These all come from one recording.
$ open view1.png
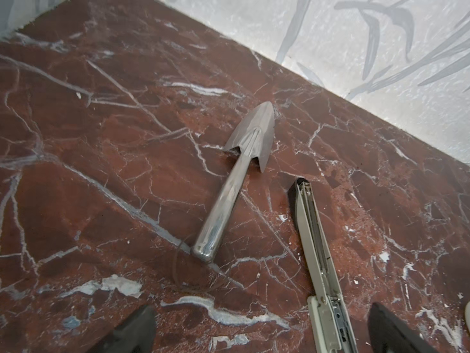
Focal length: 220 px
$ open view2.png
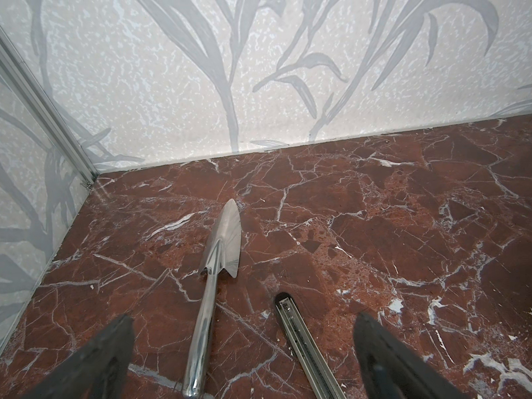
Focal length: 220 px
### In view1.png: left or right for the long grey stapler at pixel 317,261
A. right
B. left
A. right

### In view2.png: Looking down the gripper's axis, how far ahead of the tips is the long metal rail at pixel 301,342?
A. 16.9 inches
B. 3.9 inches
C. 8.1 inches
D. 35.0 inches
B. 3.9 inches

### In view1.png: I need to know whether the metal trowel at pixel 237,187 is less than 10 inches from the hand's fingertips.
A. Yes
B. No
A. Yes

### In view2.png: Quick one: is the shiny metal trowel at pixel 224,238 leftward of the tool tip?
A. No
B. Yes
B. Yes

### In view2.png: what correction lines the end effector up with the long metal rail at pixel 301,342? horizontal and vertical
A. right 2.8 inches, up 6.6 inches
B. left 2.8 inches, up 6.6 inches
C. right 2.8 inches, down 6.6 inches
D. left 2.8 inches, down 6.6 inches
C. right 2.8 inches, down 6.6 inches

